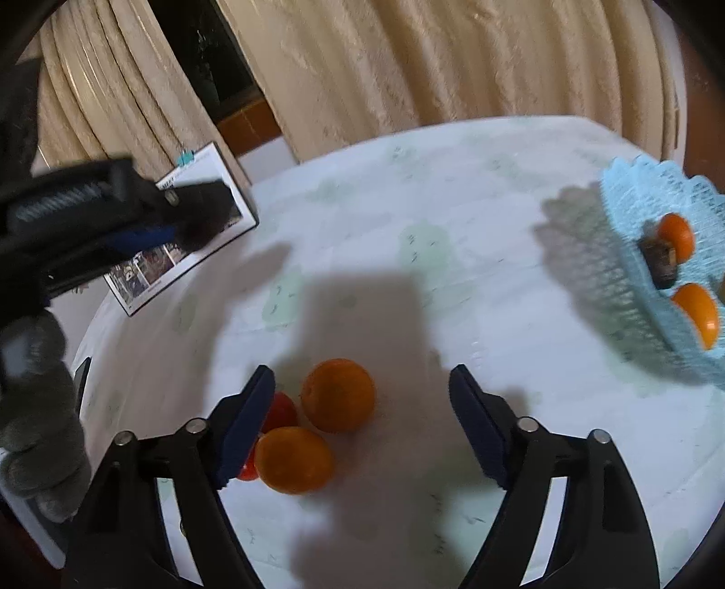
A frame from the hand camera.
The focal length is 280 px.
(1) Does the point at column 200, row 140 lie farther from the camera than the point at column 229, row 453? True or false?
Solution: true
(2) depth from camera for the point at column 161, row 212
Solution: roughly 8.5 cm
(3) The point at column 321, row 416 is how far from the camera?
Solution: roughly 12.3 cm
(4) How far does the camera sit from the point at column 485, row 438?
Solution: roughly 7.3 cm
